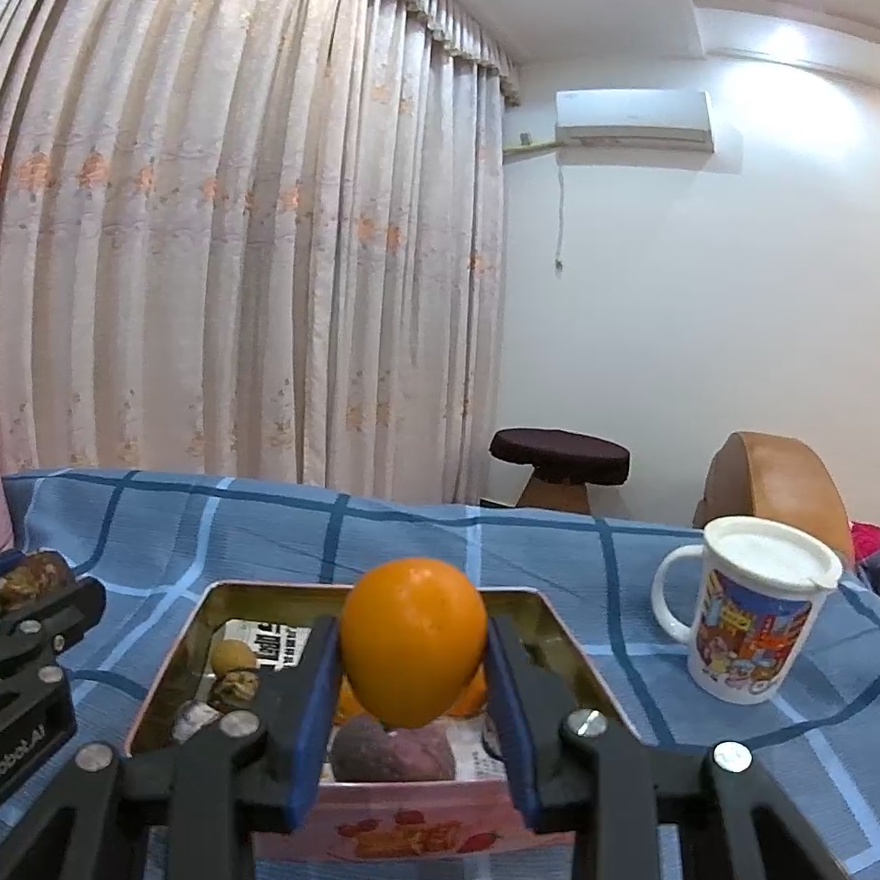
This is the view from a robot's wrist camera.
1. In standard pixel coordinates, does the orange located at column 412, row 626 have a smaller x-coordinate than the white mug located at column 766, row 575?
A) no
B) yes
B
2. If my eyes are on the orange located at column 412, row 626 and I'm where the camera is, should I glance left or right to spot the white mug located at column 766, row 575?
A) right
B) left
A
